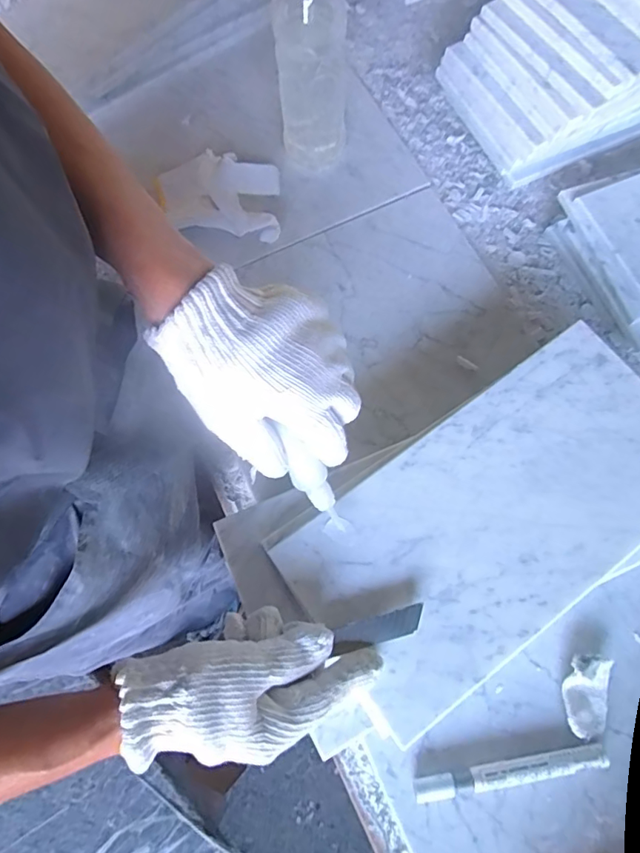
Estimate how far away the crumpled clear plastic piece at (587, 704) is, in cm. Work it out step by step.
Edge pixels: (591, 655), (581, 740)
Actual span across the line of sight ≈ 6.6 cm
Span in the image = sqrt((591 - 581)^2 + (740 - 655)^2) = 86 px
Focal length ≈ 500 px
Distance from the camera = focal length * actual span / span in the image = 500 * 6.6 / 86 = 38.4 cm
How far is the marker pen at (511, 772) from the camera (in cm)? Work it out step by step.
Edge pixels: (415, 792), (605, 754)
Actual span across the line of sight ≈ 14.5 cm
Span in the image = sqrt((605 - 415)^2 + (792 - 754)^2) = 194 px
Distance from the camera = focal length * actual span / span in the image = 500 * 14.5 / 194 = 37.4 cm
